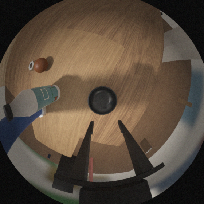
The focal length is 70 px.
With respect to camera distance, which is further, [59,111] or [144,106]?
[144,106]

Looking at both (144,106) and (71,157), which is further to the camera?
(71,157)

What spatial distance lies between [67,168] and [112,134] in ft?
7.067

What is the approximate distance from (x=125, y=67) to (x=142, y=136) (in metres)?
2.051

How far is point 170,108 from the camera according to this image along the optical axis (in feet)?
4.410

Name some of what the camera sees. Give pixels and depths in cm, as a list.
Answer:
- bottle (32, 101): 8.2 cm
- ball (40, 65): 12.7 cm
- bowl (102, 100): 21.9 cm

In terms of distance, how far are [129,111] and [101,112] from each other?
11.2cm

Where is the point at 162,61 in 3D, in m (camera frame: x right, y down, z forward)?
(1.083, -0.719, 0.699)

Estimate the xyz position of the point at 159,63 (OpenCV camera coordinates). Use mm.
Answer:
(259, -174, 191)

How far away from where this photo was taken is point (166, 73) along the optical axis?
40.66 inches

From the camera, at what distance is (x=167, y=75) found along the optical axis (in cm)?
104.7

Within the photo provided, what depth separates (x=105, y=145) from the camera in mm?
1465

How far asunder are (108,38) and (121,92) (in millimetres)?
205

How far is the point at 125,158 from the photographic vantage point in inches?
72.42

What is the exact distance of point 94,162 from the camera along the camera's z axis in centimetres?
179.3

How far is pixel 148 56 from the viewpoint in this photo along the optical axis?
183 mm

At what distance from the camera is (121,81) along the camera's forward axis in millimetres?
209

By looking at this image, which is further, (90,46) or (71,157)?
(71,157)
